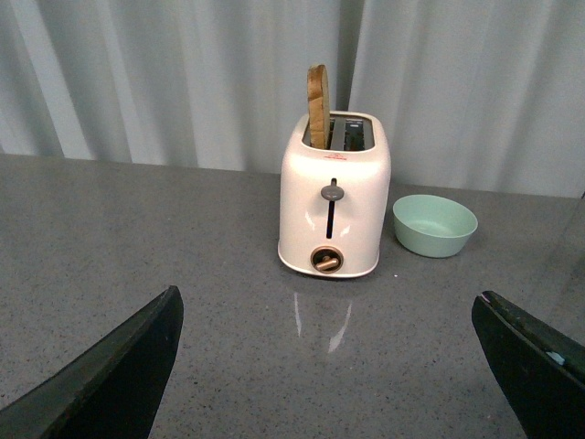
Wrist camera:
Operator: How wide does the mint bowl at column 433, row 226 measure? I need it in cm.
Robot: approx. 12cm
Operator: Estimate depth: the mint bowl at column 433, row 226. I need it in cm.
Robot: approx. 59cm
